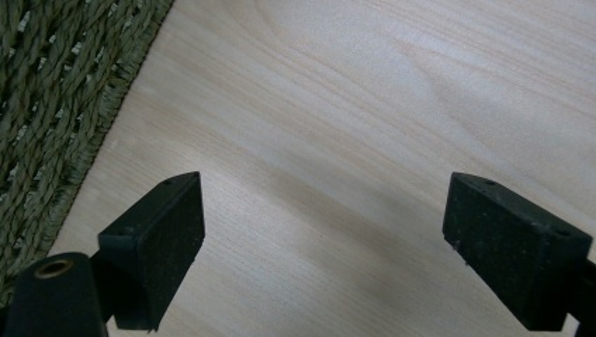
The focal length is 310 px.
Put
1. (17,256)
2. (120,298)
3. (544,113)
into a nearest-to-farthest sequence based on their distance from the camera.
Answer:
(120,298) → (544,113) → (17,256)

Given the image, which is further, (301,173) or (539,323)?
(301,173)

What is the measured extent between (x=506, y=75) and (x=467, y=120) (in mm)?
22

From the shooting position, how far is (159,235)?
69mm

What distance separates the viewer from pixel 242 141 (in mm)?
135

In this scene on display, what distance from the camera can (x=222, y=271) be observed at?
140 mm

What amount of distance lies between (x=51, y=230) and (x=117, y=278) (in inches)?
4.60

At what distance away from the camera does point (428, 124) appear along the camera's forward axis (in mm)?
123

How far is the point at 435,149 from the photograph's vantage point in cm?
12.3

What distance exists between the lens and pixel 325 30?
12.7cm

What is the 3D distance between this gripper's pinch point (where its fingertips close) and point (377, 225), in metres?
0.034

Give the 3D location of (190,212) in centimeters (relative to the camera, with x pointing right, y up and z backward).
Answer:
(-3.0, -1.2, -8.5)

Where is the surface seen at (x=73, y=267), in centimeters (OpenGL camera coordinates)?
(-4.3, -1.9, -5.9)

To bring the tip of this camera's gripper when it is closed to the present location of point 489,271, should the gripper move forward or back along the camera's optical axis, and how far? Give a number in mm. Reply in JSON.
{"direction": "back", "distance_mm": 35}

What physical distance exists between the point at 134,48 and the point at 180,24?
0.075ft

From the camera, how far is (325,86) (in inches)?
5.06

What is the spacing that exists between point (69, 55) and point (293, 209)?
0.101 metres

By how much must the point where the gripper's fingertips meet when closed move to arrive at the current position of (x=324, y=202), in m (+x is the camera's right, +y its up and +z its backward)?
(0.002, -0.008, -0.019)

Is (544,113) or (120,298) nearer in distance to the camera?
(120,298)

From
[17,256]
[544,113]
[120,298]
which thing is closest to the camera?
[120,298]

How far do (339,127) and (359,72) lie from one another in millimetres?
24

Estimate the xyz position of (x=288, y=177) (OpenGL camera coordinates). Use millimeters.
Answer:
(-4, -4, -133)

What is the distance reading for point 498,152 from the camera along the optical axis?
0.390 feet

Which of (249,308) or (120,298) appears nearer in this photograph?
(120,298)

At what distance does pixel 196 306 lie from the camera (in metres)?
0.143

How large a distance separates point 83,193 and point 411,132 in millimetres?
156

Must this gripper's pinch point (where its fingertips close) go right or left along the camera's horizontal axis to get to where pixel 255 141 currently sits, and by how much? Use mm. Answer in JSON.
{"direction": "left", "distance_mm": 27}
